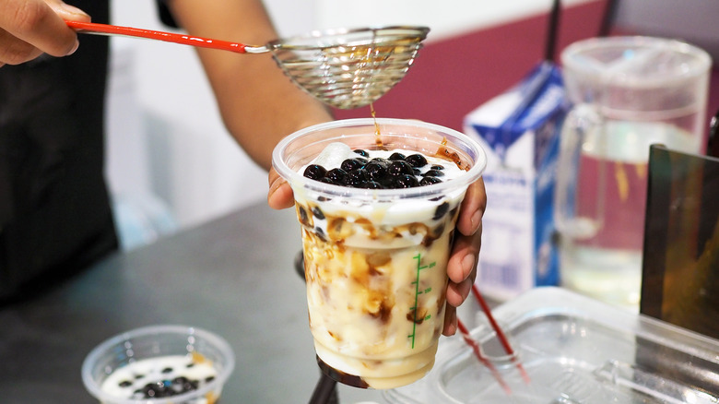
How far back from the lens is the mesh strainer? Answer: Approximately 63.7 centimetres.
which one closer to camera, the plastic cup @ 376,250 or the milk carton @ 520,183? Answer: The plastic cup, it seems.
Say the depth of the red straw @ 500,332. Answer: Roughly 67.2 centimetres from the viewpoint.
How far does pixel 44,180 lie from the point of view of this shot? Answer: Somewhere near 97.0 centimetres.
